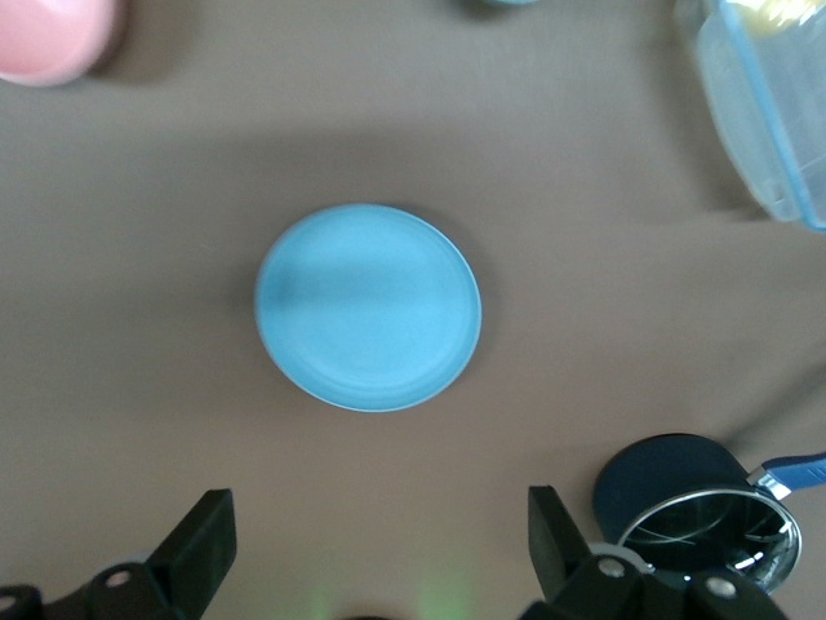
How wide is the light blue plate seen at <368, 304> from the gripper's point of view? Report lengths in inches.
8.1 in
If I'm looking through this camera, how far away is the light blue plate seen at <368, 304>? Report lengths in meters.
0.466 m
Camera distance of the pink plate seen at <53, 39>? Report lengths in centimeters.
37.9 cm
